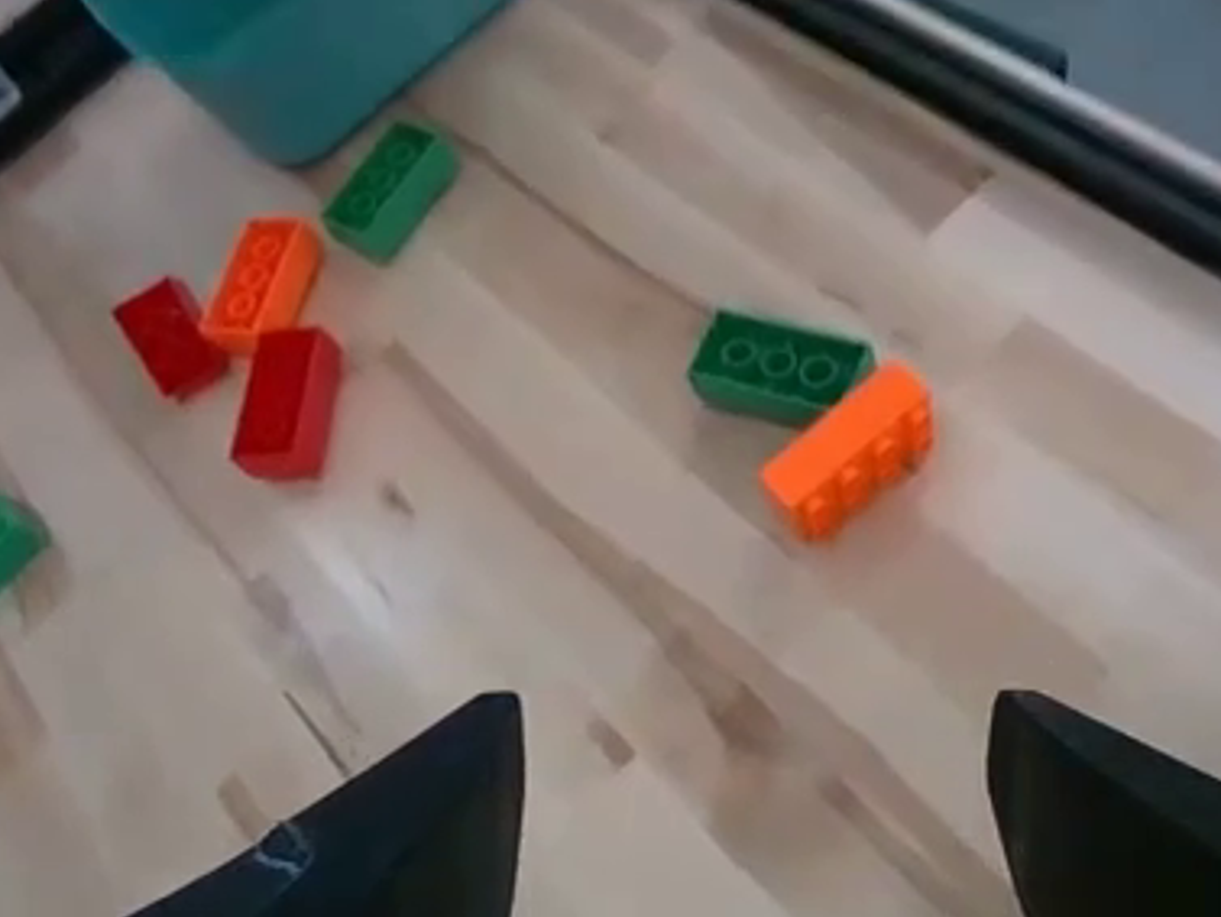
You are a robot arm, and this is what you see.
Would a robot that believes the green block at pixel (387, 199) is further right than the orange block at pixel (863, 445) in this view be mistaken?
yes

To make the orange block at pixel (863, 445)'s bounding box enclose the green block at pixel (387, 199) as well, do you extend it on the right or left side?
left

Would the teal bin at pixel (293, 59) appear on the left or right if this photo were shown mirrored?
right

